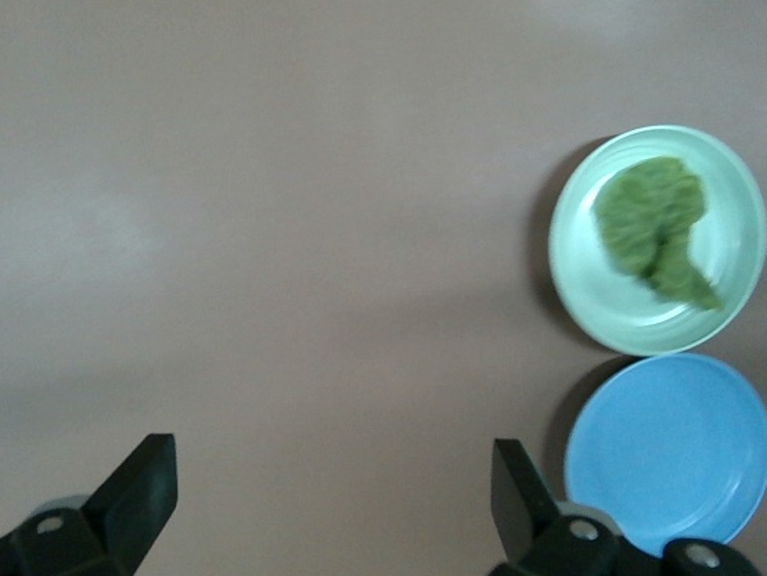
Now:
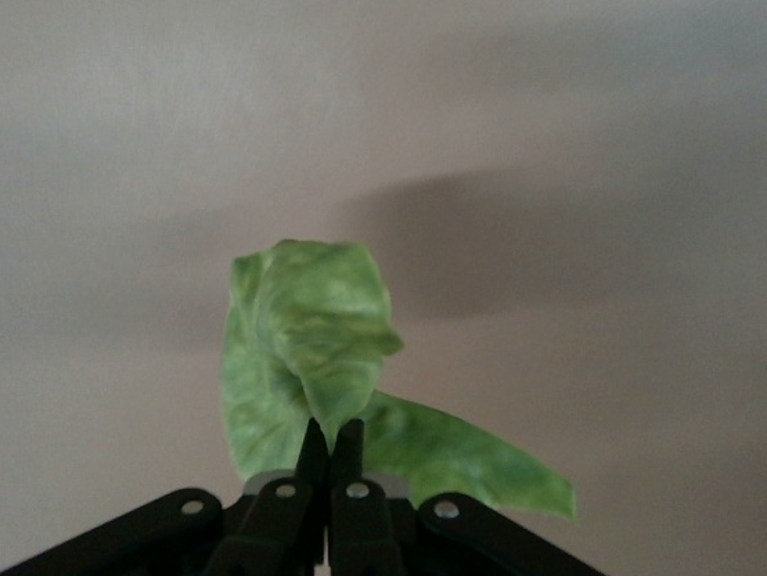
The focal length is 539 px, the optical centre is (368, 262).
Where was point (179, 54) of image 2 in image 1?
[15, 213]
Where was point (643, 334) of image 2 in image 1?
[367, 407]
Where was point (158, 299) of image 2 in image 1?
out of view
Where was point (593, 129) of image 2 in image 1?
[309, 261]
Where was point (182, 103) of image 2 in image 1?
[15, 245]
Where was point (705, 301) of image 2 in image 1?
[406, 379]
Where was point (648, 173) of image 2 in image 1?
[350, 289]
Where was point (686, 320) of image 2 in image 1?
[396, 395]
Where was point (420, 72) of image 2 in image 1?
[187, 225]
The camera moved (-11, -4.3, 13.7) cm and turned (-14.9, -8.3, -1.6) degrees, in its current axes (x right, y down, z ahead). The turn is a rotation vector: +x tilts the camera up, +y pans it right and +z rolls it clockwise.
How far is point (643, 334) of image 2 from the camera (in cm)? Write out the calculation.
In image 1: (367, 407)
Lens distortion: small
Without the rotation = (367, 407) rotated by (14.9, 8.3, 1.6) degrees = (443, 265)
Disparity in x = 443 - 643 = -200 px
Pixels from centre = 443 - 368 = 75 px
Depth = (focal length × move right - pixels from centre × move ahead) / disparity = (539 × (-11) - 75 × 13.7) / (-200) = (-5929 - 1027.5) / (-200) = -6956.5 / (-200) = 34.8 cm
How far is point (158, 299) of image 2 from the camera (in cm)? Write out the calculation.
In image 1: out of view, so can't triangulate
Estimated depth ≈ 34.5 cm
